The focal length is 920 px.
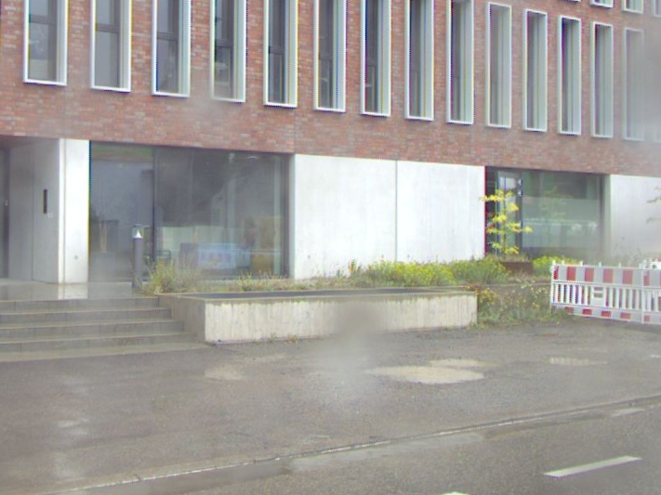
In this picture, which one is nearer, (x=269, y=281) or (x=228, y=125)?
(x=269, y=281)

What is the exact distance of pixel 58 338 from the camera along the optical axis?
462 inches

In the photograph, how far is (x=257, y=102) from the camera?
19.2m

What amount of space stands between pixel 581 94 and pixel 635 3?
3.60 meters

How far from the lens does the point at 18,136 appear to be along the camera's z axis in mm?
17269

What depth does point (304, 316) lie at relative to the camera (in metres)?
14.4

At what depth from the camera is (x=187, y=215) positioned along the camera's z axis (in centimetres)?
2094

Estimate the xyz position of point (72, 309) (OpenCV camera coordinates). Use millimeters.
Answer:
(-3616, 868, 12567)

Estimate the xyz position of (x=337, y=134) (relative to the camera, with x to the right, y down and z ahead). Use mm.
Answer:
(81, -2403, 20646)

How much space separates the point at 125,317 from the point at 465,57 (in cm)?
1317

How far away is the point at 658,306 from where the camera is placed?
57.2 feet

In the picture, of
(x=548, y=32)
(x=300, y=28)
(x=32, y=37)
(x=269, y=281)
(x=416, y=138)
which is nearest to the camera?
(x=269, y=281)

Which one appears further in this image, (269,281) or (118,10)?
(118,10)

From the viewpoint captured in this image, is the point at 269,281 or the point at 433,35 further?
the point at 433,35

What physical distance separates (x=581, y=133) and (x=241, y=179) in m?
9.43

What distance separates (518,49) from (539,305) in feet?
28.2

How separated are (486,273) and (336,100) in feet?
16.2

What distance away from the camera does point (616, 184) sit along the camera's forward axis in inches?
1084

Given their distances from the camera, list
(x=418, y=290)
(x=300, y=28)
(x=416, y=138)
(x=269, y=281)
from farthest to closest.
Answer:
1. (x=416, y=138)
2. (x=300, y=28)
3. (x=418, y=290)
4. (x=269, y=281)

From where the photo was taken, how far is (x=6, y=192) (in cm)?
1783

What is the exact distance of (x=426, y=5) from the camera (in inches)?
882

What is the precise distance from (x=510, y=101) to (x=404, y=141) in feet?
12.7

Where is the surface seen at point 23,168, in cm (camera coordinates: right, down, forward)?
(-599, -149, 1722)
